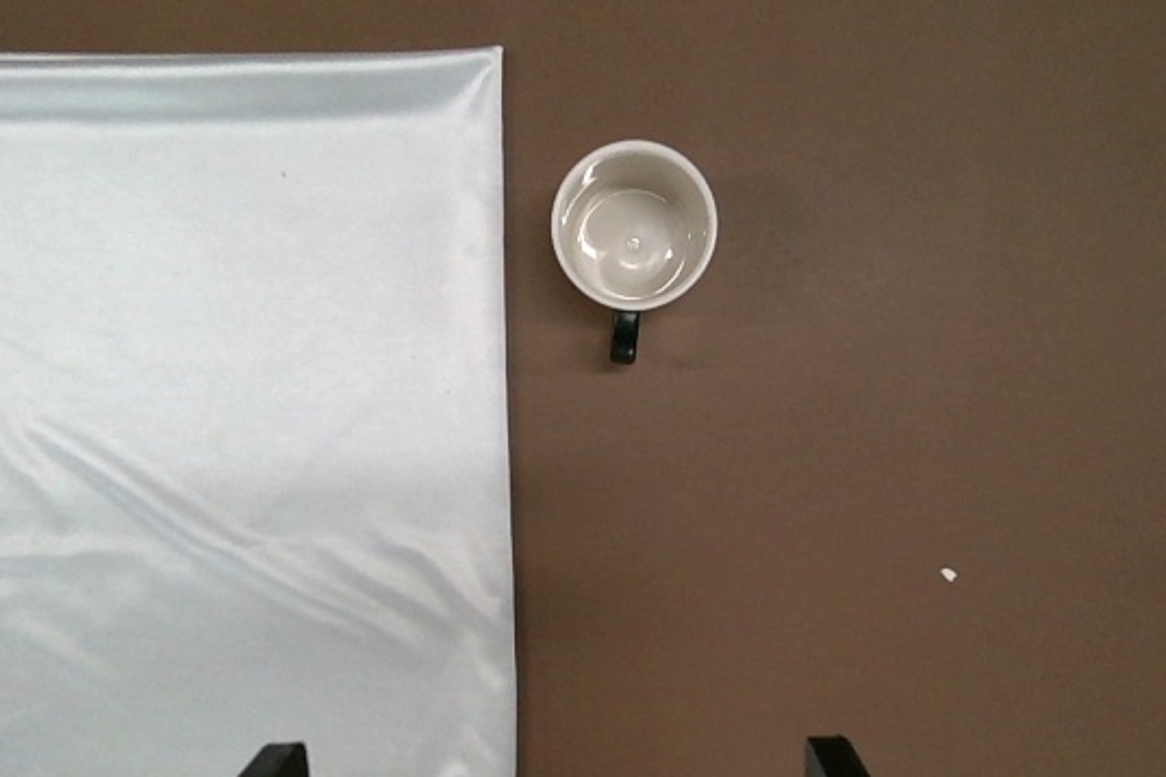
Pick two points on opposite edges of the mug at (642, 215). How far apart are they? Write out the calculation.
Physical span ≈ 10.5 cm
Edge pixels: (581, 289), (688, 161)
Span in pixels = √((688 - 581)² + (289 - 161)²) = 167 px
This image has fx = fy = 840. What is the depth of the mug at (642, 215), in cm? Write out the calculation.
Distance = focal length · physical span / span in pixels = 840 · 10.5 / 167 = 52.8 cm
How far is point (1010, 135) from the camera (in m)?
0.552
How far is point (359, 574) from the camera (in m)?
0.594
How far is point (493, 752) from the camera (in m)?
0.602
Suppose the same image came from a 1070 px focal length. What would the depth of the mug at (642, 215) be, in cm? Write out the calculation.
Distance = focal length · physical span / span in pixels = 1070 · 10.5 / 167 = 67.3 cm
